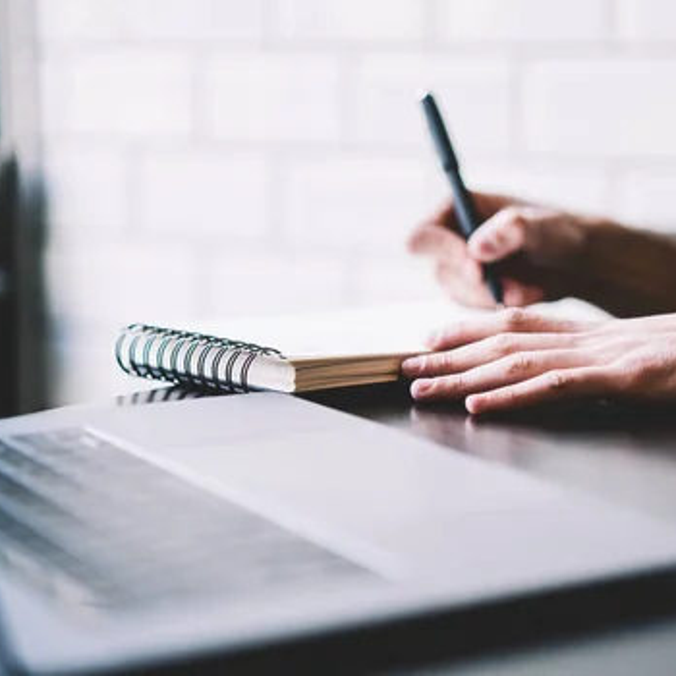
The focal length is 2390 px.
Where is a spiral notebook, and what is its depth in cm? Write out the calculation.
Pixel: (296, 348)
Endpoints: (118, 364), (601, 317)
Size in pixels = √((601 − 118)² + (364 − 317)²) = 485 px
True size ≈ 23.1 cm
Depth = focal length × true size ÷ size in pixels = 2390 × 23.1 ÷ 485 = 113.8 cm
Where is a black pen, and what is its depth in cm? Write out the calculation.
Pixel: (458, 188)
Endpoints: (423, 93), (501, 306)
Size in pixels = √((501 − 423)² + (306 − 93)²) = 227 px
True size ≈ 12.4 cm
Depth = focal length × true size ÷ size in pixels = 2390 × 12.4 ÷ 227 = 130.6 cm
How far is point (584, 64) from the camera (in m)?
1.712
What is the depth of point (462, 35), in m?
1.765
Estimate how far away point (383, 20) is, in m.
1.813
